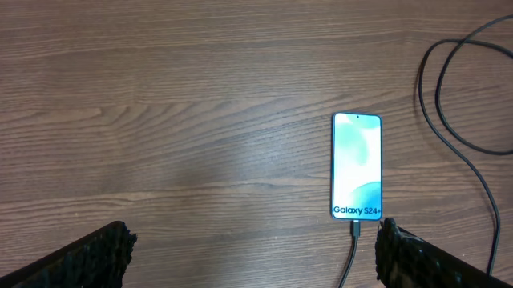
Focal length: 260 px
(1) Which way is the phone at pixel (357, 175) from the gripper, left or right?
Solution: right
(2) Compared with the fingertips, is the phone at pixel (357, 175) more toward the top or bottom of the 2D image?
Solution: top
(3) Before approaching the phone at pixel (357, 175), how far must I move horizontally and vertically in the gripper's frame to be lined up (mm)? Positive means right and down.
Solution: (147, 138)
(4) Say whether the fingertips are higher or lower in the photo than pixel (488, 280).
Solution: higher
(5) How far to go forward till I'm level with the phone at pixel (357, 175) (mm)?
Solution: 253
